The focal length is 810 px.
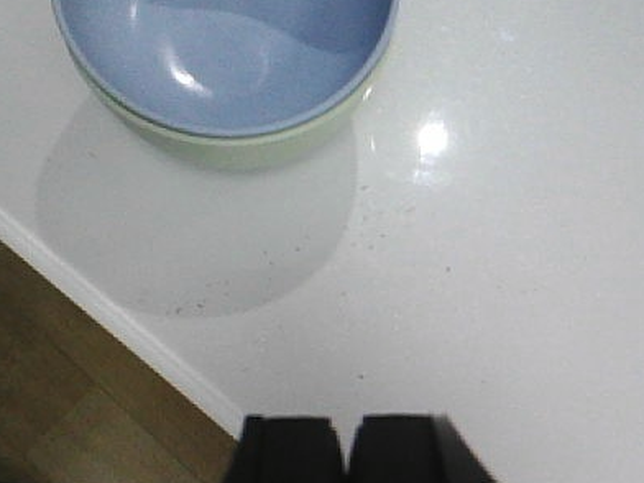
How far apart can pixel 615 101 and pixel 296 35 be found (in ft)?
0.510

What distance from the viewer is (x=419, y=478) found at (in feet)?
0.321

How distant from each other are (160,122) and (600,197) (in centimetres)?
19.9

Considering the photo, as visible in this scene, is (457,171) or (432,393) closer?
(432,393)

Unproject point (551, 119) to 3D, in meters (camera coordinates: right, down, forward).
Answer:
(0.108, -0.058, 0.384)

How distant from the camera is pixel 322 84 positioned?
0.357m

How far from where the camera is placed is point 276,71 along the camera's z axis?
1.214 ft

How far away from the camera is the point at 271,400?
324 millimetres

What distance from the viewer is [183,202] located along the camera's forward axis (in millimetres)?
358

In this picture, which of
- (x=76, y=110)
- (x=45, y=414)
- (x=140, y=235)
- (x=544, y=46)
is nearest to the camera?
(x=140, y=235)

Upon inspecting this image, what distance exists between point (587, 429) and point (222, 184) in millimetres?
186

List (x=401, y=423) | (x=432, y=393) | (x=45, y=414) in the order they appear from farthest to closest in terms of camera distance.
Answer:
(x=45, y=414), (x=432, y=393), (x=401, y=423)

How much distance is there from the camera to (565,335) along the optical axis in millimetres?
339

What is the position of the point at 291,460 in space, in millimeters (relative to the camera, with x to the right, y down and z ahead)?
(-4, 27, 98)

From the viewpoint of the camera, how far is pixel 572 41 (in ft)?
1.322

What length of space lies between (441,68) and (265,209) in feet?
0.374

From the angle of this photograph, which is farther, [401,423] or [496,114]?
[496,114]

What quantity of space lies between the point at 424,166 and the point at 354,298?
73 millimetres

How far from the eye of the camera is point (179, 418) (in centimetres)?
117.6

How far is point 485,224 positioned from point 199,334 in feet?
0.440

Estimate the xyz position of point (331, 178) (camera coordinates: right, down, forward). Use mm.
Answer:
(4, -29, 366)

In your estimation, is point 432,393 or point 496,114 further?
point 496,114

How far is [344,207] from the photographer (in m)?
0.360
